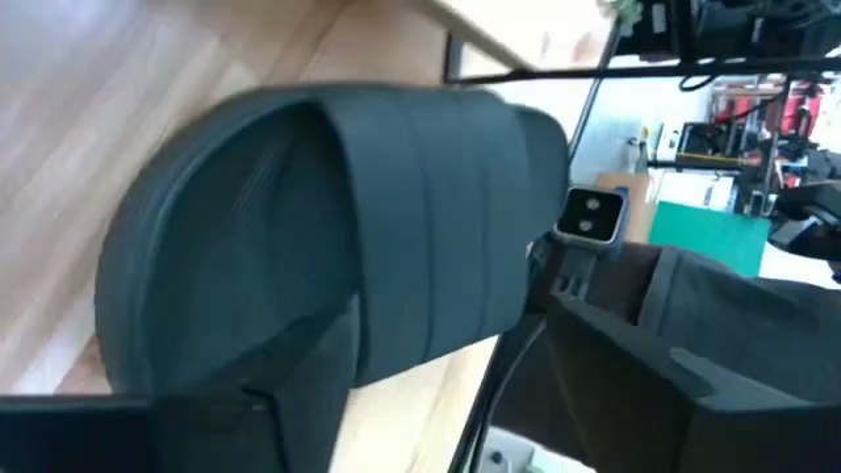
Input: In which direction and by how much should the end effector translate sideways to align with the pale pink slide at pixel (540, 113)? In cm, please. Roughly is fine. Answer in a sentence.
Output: No pale pink slide in view, so I can't say.
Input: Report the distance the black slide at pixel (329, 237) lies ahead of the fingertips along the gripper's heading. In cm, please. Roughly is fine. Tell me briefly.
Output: Around 3 cm forward.
